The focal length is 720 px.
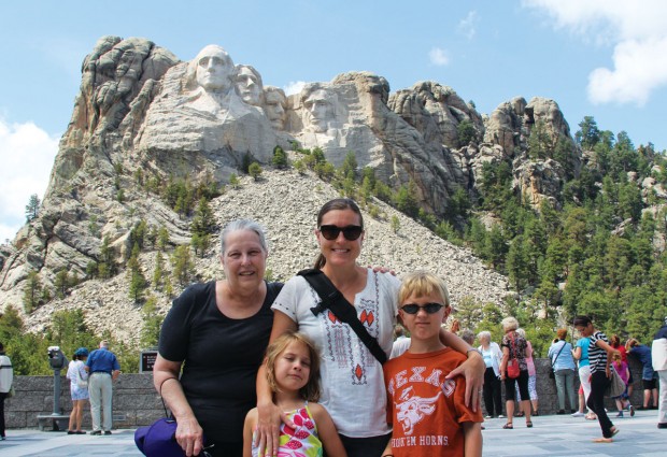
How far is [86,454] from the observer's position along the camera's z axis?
335 inches

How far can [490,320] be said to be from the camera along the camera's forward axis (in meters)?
46.1

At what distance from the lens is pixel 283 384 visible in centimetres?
347

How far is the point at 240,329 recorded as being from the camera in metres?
3.68

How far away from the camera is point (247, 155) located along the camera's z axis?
6606cm

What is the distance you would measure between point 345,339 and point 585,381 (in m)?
8.16

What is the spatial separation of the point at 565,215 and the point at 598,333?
6896cm

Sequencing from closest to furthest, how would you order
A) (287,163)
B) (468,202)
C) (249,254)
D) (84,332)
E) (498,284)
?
(249,254), (84,332), (498,284), (287,163), (468,202)

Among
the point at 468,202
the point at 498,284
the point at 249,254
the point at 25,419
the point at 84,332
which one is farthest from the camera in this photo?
the point at 468,202

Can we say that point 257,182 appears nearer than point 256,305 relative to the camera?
No

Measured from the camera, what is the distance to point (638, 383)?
14.2 m

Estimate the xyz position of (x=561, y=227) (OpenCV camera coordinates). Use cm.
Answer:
(2269, -11, 7194)

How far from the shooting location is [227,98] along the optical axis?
66938 mm

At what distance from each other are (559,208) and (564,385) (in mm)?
69507

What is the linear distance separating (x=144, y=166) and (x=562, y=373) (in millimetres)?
54008

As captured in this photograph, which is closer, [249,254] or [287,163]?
[249,254]

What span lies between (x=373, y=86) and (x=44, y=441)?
6843 cm

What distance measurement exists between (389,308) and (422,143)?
250 feet

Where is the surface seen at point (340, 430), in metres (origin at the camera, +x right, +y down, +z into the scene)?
(0.03, 0.97, 3.47)

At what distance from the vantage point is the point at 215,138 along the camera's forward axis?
2504 inches

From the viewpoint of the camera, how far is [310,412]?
3.45 meters

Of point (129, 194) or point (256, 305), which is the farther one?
point (129, 194)

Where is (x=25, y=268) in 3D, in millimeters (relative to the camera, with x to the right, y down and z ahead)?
(-23419, 3024, 54812)
